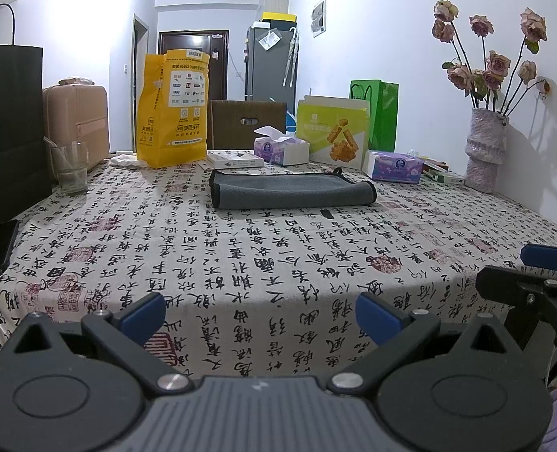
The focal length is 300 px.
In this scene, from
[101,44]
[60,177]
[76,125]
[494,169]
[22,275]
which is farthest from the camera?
[101,44]

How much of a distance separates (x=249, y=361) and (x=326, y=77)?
2474 millimetres

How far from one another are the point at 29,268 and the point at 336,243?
0.402 metres

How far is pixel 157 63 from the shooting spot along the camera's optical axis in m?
0.634

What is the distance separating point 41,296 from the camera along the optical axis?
0.233 metres

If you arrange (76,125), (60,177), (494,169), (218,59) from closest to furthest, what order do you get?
(60,177) < (76,125) < (494,169) < (218,59)

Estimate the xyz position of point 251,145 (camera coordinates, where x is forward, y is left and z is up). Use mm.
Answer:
(1550, 141, 431)

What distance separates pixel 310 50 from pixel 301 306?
2986 millimetres

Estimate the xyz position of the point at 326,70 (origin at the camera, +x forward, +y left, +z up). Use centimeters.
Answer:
(228.1, -42.3, 131.7)

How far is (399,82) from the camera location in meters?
1.300

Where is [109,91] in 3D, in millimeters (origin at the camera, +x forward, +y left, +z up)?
(2458, 1696, 1366)

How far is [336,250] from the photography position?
14.79 inches

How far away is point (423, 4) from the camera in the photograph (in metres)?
0.963

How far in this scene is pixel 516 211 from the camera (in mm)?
604

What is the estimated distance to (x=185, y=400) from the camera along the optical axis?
0.168 ft

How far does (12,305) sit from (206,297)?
0.229 m

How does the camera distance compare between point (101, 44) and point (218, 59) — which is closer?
point (101, 44)

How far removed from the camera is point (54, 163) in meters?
0.477

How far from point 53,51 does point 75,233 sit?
2660 mm

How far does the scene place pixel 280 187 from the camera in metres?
0.574

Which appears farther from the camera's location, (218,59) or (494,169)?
(218,59)

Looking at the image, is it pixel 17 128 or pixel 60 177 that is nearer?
pixel 17 128

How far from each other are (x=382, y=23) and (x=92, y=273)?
1772 mm
